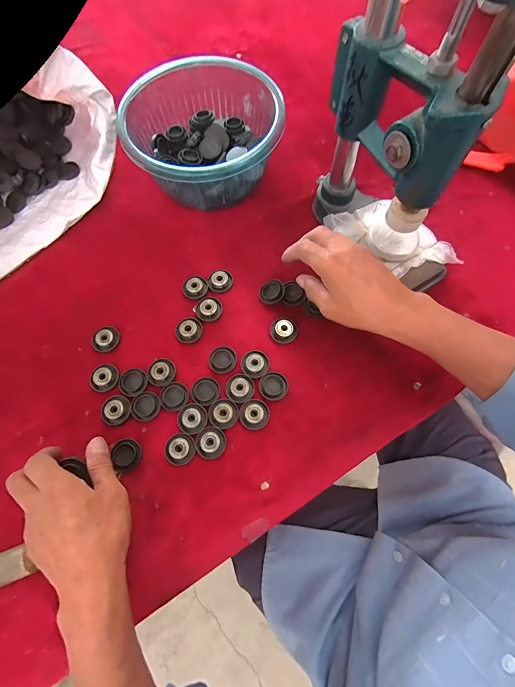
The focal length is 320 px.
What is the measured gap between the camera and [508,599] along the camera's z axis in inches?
10.56

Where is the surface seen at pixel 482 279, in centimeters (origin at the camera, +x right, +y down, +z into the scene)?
(28.4, -8.1, 40.4)

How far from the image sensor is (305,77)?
560 millimetres

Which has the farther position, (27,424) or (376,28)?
(27,424)

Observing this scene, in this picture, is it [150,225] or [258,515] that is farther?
[150,225]

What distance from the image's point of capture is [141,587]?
0.316m

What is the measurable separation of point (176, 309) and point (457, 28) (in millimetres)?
353

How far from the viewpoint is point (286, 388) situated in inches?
14.70

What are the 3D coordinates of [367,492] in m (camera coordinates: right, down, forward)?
(0.173, 0.234, 0.504)

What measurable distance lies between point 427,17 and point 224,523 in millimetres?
663

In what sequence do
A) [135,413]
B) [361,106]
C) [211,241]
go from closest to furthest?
1. [361,106]
2. [135,413]
3. [211,241]

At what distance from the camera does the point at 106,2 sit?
0.671 metres

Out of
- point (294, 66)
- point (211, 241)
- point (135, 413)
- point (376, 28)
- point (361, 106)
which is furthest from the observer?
point (294, 66)

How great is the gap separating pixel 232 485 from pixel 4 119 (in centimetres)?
61.6

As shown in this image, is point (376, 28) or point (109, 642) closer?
point (109, 642)

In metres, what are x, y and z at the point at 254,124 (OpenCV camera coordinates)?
(-0.005, -0.338, 0.493)

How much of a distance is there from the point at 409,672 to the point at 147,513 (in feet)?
0.865

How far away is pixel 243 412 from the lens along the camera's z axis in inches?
14.20

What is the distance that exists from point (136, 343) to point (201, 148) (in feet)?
1.000

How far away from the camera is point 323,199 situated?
0.429 m

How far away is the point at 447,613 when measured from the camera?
0.949 ft

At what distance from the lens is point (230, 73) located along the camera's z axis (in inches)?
17.74

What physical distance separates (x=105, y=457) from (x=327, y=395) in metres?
0.247
